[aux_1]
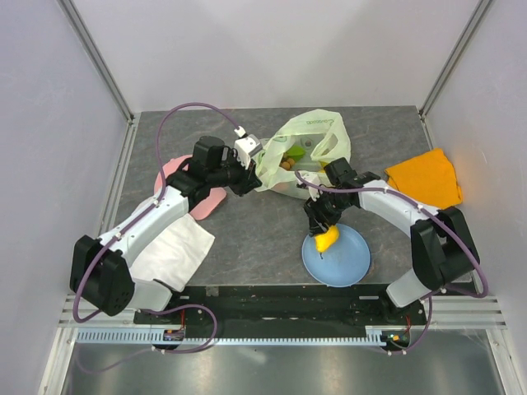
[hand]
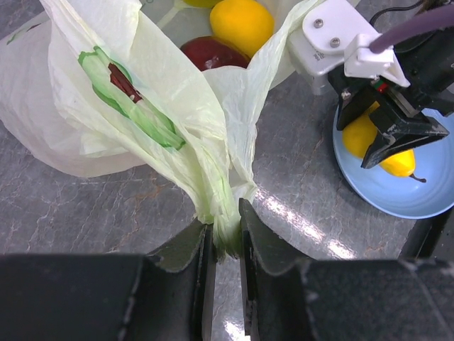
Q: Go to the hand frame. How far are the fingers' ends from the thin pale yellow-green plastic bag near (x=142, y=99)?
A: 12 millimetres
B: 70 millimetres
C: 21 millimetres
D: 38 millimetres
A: B
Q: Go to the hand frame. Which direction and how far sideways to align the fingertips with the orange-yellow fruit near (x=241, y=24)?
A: 14 millimetres right
